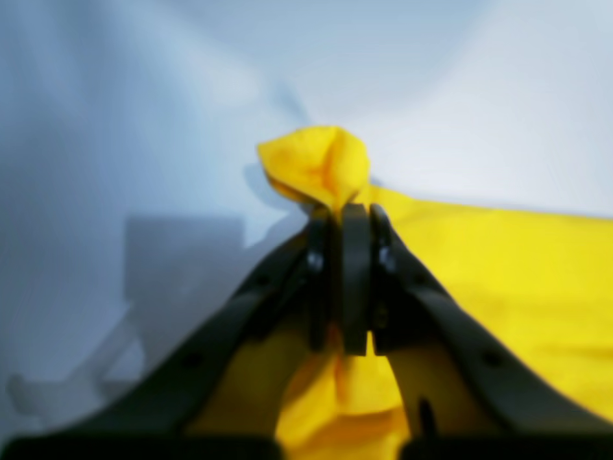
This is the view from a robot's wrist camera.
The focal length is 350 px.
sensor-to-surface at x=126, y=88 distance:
15.2 cm
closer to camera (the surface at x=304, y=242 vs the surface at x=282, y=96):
The surface at x=304, y=242
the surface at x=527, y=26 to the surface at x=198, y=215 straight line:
14.9 cm
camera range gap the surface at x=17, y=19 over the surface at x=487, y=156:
2.7 cm
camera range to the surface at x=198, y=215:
14.9 cm
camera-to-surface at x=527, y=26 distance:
12.8 cm
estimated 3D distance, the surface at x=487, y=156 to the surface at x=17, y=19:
20.0 cm
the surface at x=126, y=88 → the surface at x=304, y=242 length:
10.8 cm
